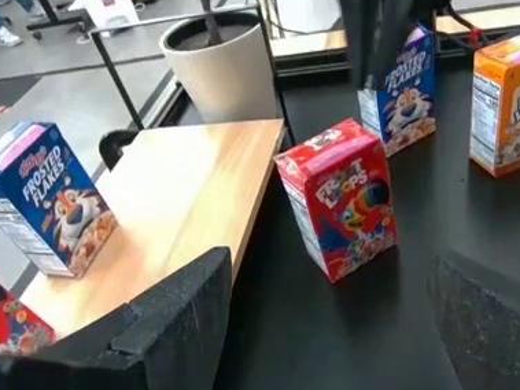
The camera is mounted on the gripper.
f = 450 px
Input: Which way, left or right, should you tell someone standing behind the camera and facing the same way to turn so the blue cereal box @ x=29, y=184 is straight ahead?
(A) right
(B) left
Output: (B)
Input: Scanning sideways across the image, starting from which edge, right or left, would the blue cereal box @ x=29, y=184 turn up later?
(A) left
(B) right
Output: (B)
